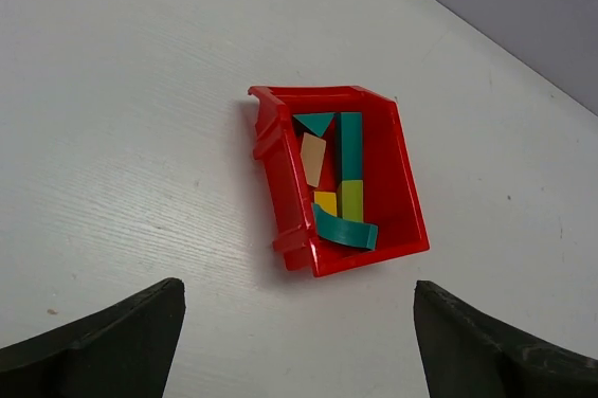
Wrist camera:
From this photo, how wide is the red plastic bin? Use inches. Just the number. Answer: 5.1
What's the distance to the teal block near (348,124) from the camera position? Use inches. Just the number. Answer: 16.1
